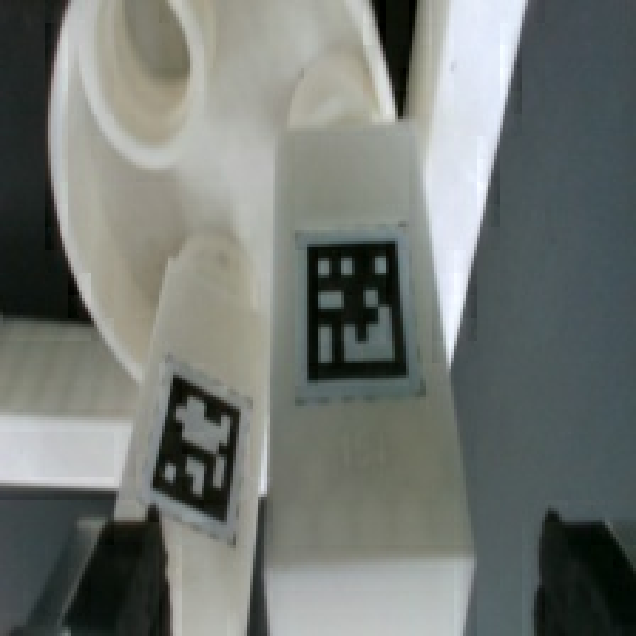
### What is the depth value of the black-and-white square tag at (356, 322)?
93 millimetres.

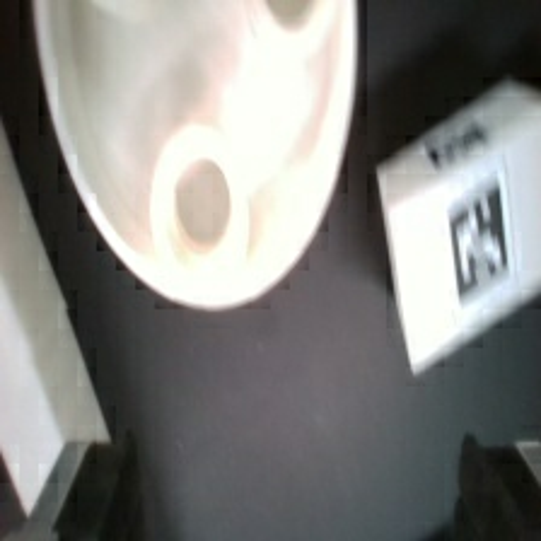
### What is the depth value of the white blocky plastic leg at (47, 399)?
136 millimetres.

